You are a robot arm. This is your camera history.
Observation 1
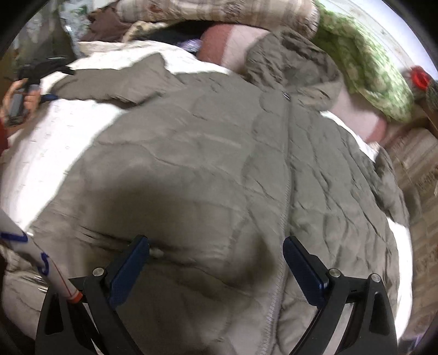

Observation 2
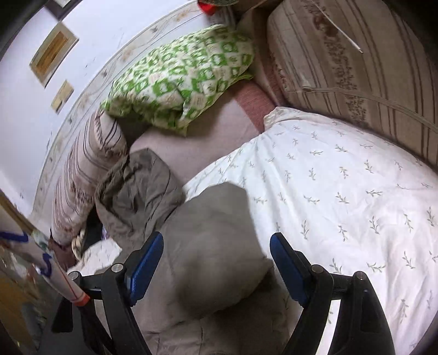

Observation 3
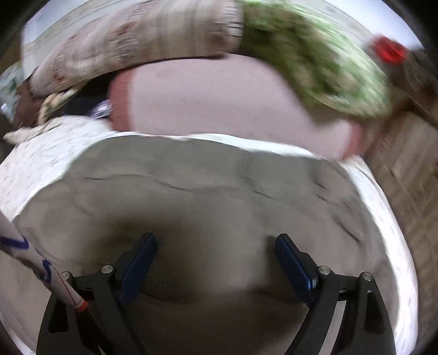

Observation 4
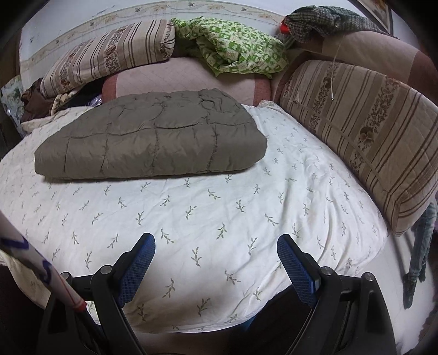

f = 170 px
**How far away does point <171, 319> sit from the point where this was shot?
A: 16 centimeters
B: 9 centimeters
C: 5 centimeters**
A

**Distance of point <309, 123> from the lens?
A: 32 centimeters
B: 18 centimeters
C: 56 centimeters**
C

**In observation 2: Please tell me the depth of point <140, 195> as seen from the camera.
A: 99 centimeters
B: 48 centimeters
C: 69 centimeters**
B

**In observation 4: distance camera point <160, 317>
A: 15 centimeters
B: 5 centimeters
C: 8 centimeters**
A

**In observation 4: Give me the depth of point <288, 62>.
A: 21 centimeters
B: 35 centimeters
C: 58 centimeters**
C

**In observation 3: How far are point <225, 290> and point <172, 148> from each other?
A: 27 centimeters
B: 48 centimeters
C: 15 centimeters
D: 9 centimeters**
C

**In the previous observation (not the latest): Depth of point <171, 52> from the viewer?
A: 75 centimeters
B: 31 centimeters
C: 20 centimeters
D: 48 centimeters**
B

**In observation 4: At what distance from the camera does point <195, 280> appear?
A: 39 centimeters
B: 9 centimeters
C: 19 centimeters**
C

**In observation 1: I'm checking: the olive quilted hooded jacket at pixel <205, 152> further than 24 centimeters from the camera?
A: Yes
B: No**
B

